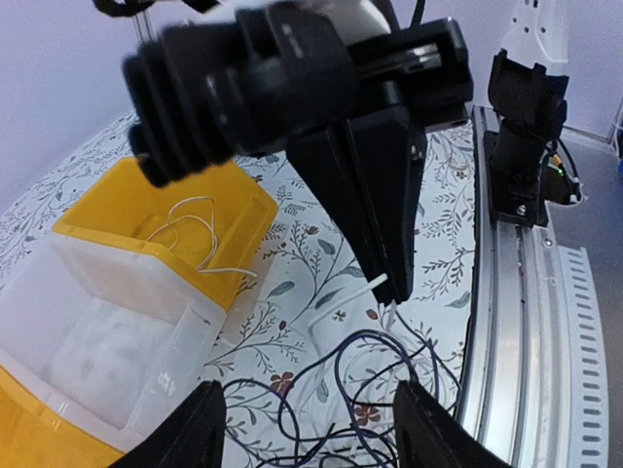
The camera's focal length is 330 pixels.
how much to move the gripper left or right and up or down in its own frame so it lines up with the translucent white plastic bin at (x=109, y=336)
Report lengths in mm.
left: 175 mm / down: 103 mm
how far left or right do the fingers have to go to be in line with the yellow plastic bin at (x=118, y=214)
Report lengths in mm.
left: 204 mm
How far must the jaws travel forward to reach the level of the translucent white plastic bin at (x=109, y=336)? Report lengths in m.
about 0.118 m
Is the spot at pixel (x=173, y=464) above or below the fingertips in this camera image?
below
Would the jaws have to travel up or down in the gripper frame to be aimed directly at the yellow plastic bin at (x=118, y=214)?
down
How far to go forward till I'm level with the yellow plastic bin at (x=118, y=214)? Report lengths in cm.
about 22.7 cm
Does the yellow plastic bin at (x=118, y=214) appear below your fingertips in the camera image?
no
